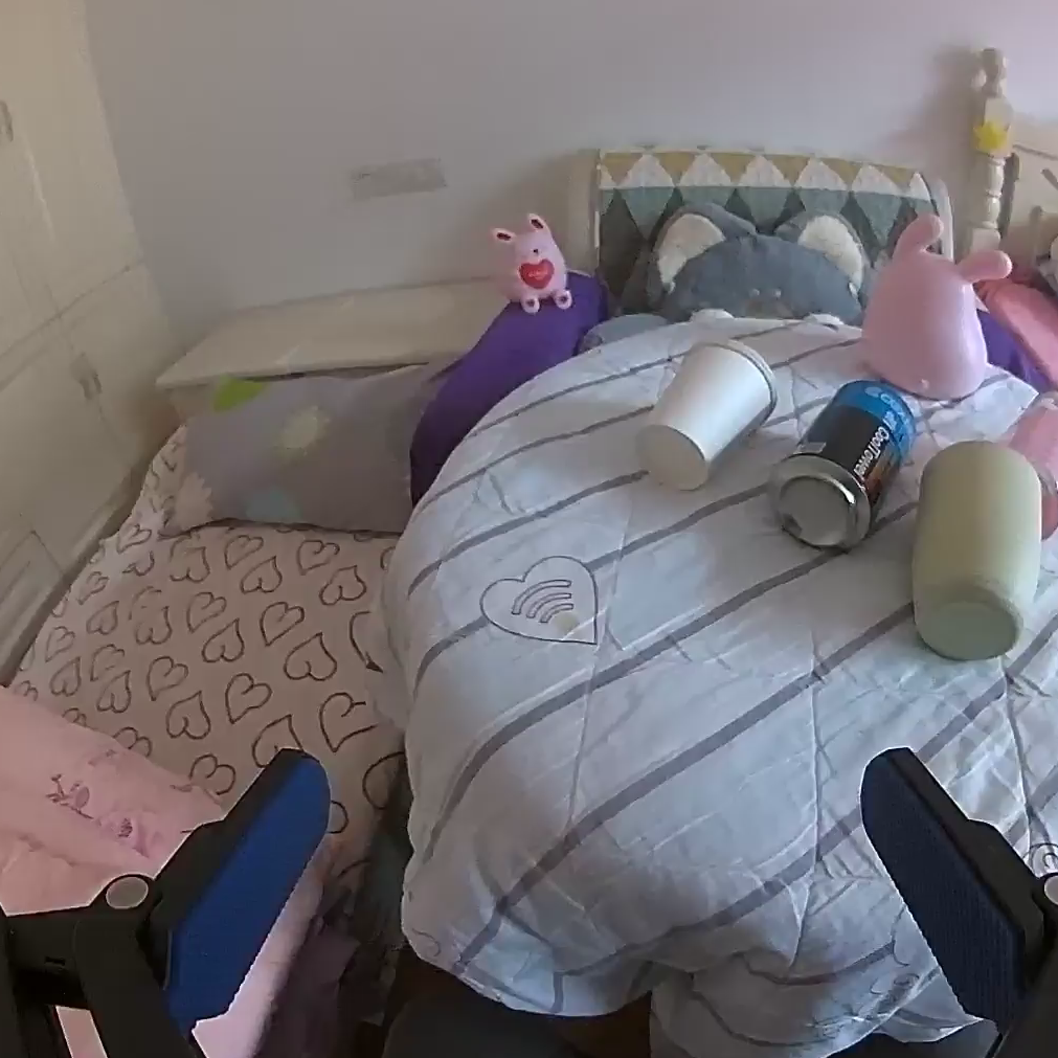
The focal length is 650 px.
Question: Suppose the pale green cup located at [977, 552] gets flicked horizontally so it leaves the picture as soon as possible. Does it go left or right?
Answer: Right.

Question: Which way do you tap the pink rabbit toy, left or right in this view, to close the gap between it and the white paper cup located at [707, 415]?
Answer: Left.

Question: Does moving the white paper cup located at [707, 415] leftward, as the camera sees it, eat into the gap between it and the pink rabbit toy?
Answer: No.

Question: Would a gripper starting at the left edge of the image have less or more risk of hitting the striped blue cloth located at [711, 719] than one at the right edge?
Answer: Less.

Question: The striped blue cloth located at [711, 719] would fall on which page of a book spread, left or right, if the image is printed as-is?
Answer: Right.

